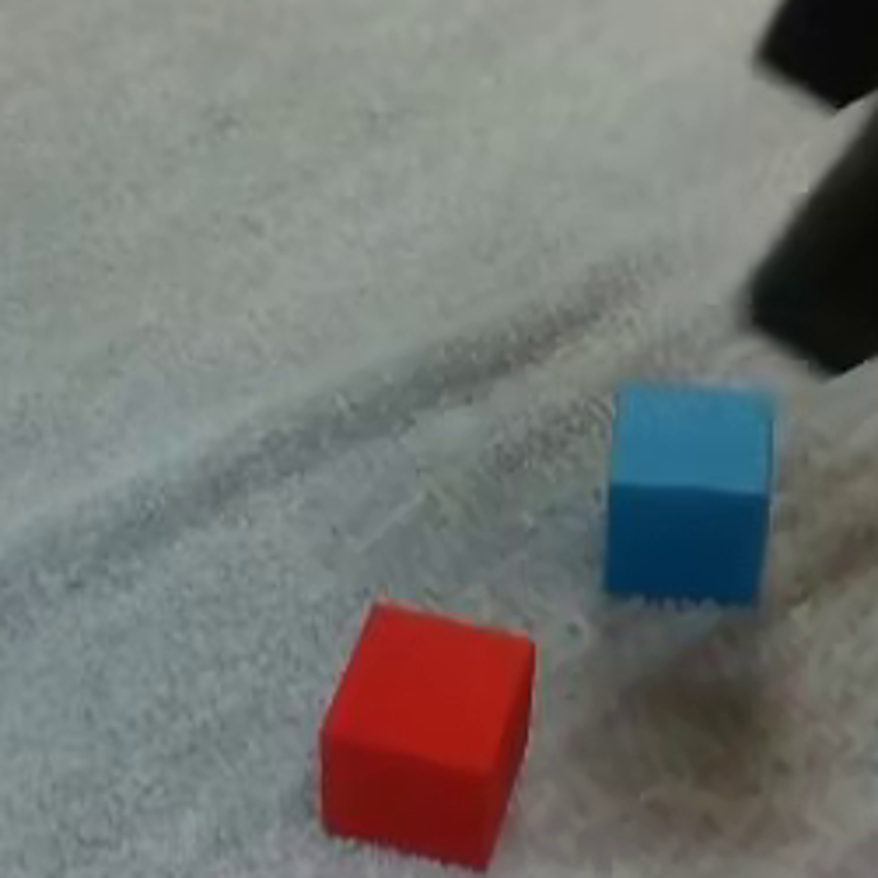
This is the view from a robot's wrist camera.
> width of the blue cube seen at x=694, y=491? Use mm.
The blue cube seen at x=694, y=491: about 40 mm.
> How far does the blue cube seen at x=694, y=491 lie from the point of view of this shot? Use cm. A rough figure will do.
Somewhere near 51 cm.
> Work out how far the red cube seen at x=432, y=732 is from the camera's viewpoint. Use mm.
Roughly 453 mm from the viewpoint.
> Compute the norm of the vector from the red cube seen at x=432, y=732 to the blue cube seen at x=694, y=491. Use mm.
Around 96 mm.
